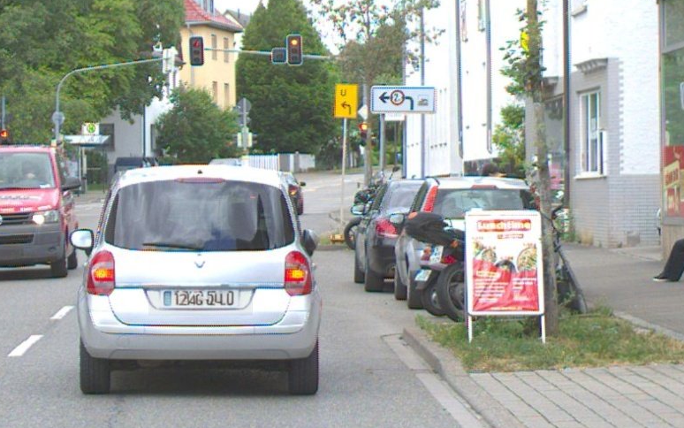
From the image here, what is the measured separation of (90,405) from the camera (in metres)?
20.3

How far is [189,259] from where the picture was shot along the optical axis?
1994 centimetres

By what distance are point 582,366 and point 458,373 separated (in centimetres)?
118

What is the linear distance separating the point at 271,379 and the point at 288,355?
773 millimetres

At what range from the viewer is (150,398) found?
20.9m

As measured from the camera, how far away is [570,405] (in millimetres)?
20059

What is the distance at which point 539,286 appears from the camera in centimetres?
2525

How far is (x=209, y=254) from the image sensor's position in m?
19.8

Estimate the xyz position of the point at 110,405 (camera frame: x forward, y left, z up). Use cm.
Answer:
(2032, 156, -128)

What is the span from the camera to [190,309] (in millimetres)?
19950

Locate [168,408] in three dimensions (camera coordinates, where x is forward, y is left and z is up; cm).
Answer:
(2018, 116, -129)

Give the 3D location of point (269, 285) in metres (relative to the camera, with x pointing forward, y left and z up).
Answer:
(19.93, 0.48, -0.46)

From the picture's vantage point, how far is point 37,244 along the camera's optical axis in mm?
43146

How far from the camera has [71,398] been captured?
69.0 ft
